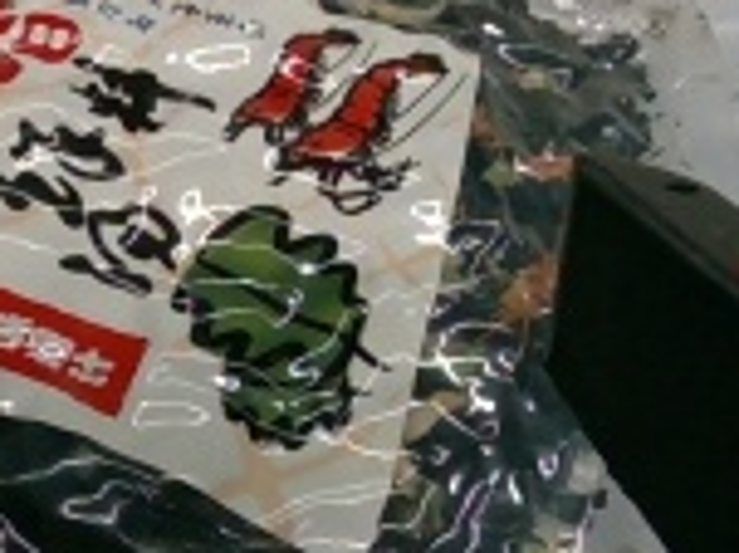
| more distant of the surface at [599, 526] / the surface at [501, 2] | surface at [501, 2] |
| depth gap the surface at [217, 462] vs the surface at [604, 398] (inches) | 1.2 |
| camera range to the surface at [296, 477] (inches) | 5.3 |
